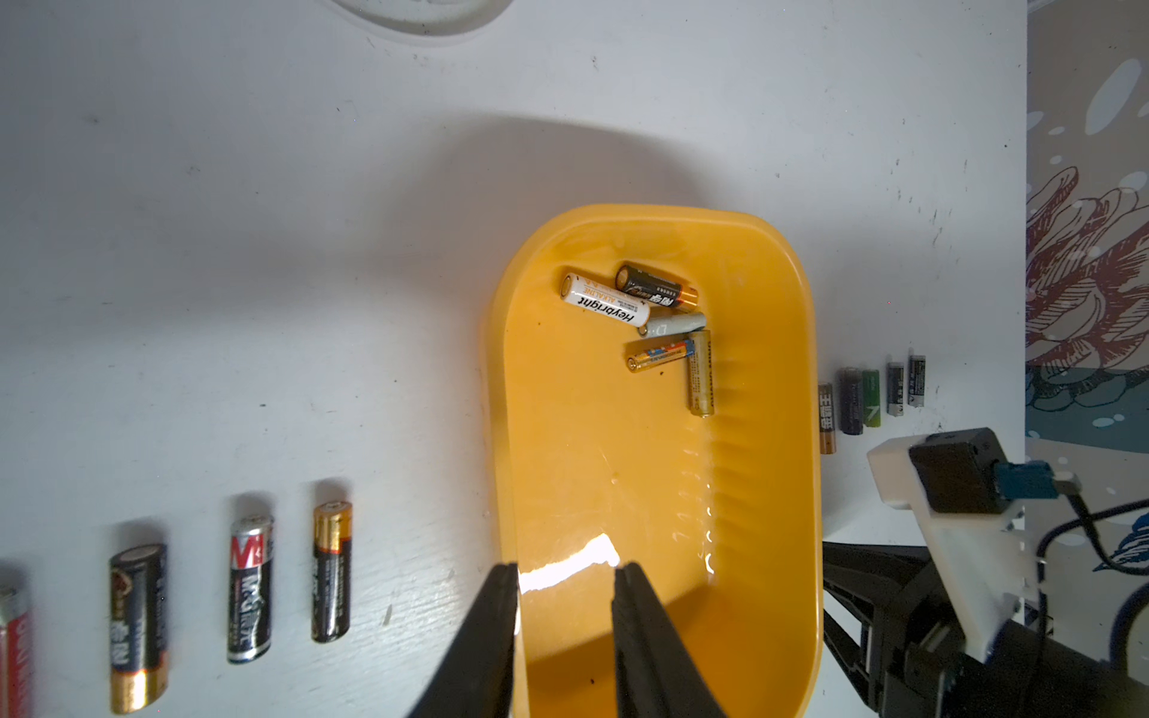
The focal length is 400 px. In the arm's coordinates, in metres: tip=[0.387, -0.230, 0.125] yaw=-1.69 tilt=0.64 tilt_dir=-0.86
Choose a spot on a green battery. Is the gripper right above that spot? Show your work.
Green battery: at (871, 377)
Going straight down, the gripper lands at: (466, 463)
Offset right in the image ≈ 0.319 m
Offset up in the image ≈ 0.028 m
Image right, in the arm's axes = (cos(yaw), sin(yaw)) = (cos(-1.69), sin(-1.69)) = (-0.119, -0.993)
Image up, in the arm's axes = (-sin(yaw), cos(yaw)) = (0.993, -0.119)
Move = offset right × image right + offset up × image up = 0.319 × (-0.119, -0.993) + 0.028 × (0.993, -0.119) = (-0.010, -0.320) m
New position = tip + move = (0.387, -0.230) + (-0.010, -0.320) = (0.377, -0.550) m
Length of the move = √((-0.010)² + (-0.320)²) = 0.320 m
Lined up (within 0.02 m)? 0.320 ≥ 0.02, so no
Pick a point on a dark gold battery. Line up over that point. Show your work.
Dark gold battery: at (333, 514)
Going straight down, the gripper lands at: (466, 463)
Offset right in the image ≈ -0.055 m
Offset up in the image ≈ -0.011 m
Image right, in the arm's axes = (cos(yaw), sin(yaw)) = (cos(-1.69), sin(-1.69)) = (-0.119, -0.993)
Image up, in the arm's axes = (-sin(yaw), cos(yaw)) = (0.993, -0.119)
Move = offset right × image right + offset up × image up = -0.055 × (-0.119, -0.993) + (-0.011) × (0.993, -0.119) = (-0.004, 0.056) m
New position = tip + move = (0.387, -0.230) + (-0.004, 0.056) = (0.383, -0.174) m
Length of the move = √((-0.004)² + 0.056²) = 0.056 m
Lined up before moving (within 0.02 m)? 0.056 ≥ 0.02, so no
